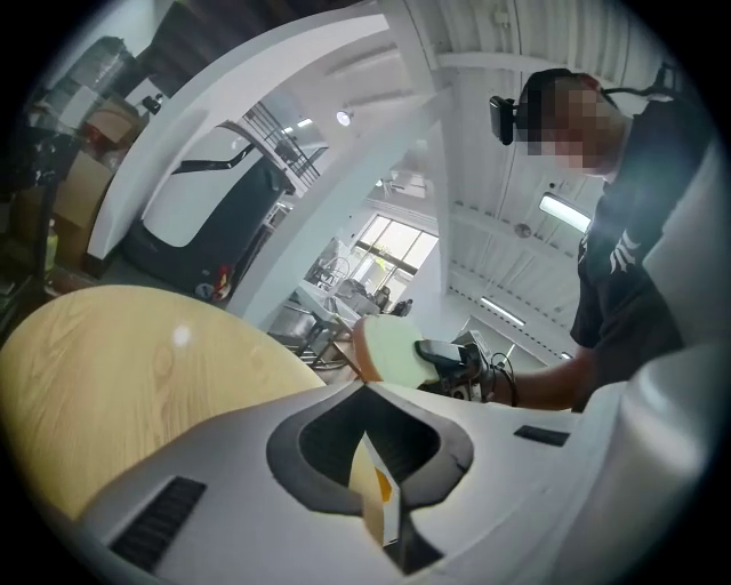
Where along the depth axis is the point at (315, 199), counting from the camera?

0.780 m

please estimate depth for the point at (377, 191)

6.455 m

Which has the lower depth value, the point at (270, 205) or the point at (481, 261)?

the point at (270, 205)

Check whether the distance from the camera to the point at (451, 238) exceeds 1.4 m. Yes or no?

yes

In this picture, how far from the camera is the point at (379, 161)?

0.836 m

